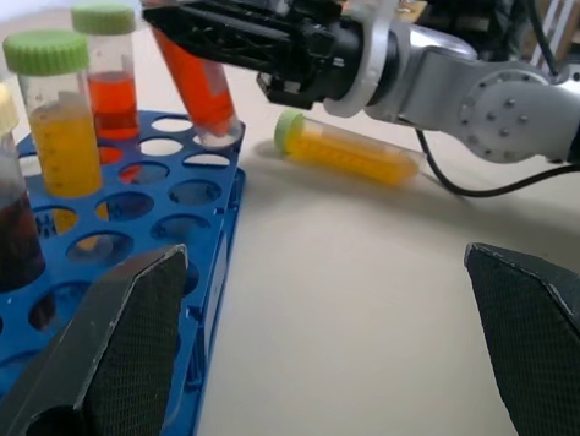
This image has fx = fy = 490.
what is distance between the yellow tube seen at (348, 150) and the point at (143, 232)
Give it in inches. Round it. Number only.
8
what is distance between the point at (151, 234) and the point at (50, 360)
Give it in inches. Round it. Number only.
7
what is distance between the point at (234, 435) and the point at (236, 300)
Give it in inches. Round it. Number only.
3
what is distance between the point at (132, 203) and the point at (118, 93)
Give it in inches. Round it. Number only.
3
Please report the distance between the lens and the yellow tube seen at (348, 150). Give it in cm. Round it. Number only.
37
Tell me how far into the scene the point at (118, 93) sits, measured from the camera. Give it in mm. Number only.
296
